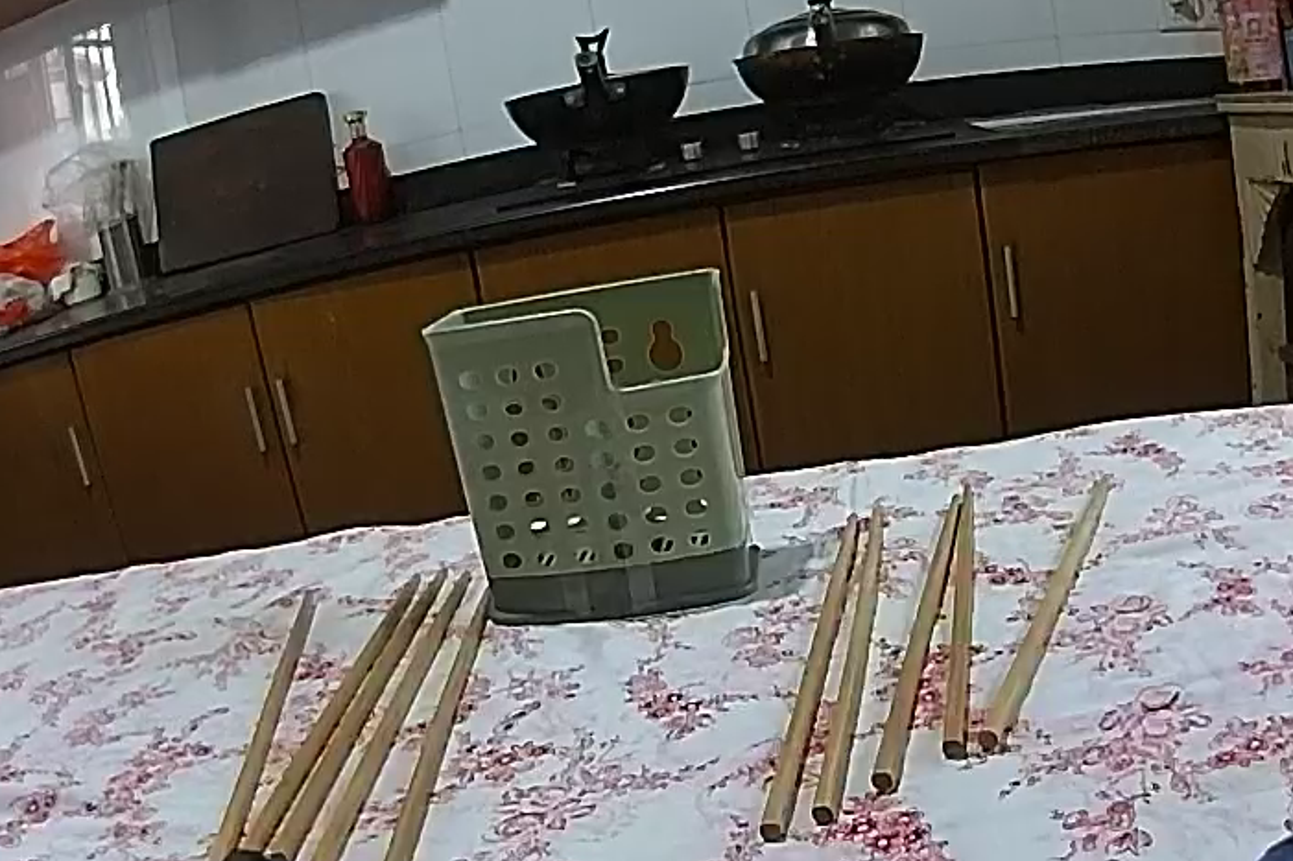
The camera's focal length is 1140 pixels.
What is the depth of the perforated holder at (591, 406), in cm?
52.9
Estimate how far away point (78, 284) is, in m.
2.079
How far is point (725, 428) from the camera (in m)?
0.502
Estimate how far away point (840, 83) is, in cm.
176.4
